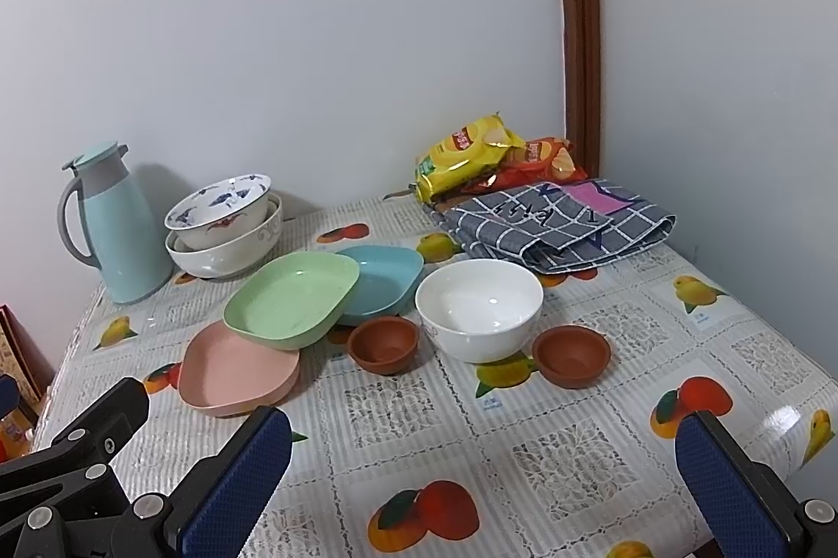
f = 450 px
The estimated width of the white bowl at (477, 306) is 117 mm.
Edge to edge, the brown bowl at (571, 356) spans 72 mm.
Between the white bowl at (477, 306) and the blue plate, the one closer to the camera is the white bowl.
